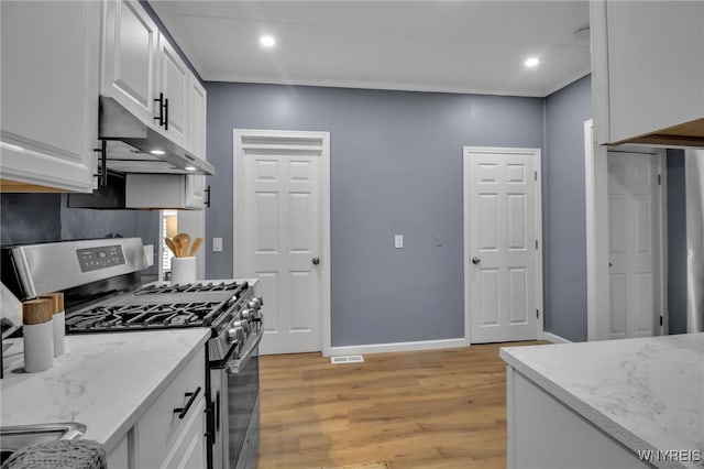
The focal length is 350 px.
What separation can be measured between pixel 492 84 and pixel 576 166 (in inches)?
45.3

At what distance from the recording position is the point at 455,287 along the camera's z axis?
3625mm

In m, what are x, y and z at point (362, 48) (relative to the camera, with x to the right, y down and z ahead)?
(0.08, -1.51, 2.86)

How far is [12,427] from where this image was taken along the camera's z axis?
60cm

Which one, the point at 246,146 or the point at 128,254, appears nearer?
the point at 128,254

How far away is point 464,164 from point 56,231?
130 inches

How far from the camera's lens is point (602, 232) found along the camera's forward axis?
2.53 meters

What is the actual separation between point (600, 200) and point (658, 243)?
1.18 metres

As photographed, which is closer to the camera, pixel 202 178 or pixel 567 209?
pixel 202 178

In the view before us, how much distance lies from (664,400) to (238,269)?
310cm

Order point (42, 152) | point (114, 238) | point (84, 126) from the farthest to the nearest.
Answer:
point (114, 238) > point (84, 126) > point (42, 152)

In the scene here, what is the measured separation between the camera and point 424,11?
240cm

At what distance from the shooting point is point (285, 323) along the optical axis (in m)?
3.43

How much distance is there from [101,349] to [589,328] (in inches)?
141

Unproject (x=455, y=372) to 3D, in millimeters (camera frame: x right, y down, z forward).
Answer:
(881, 1170, 2984)

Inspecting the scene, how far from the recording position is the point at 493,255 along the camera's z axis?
3711 mm

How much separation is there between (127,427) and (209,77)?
3.29m

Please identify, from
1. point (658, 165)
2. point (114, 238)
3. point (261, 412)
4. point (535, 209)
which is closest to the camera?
point (114, 238)

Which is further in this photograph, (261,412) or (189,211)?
(189,211)

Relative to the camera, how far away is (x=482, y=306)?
12.1 feet

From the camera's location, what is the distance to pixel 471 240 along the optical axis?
3.64m

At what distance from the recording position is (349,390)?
268 centimetres

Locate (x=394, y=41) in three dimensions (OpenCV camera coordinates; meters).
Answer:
(0.33, -1.52, 2.77)
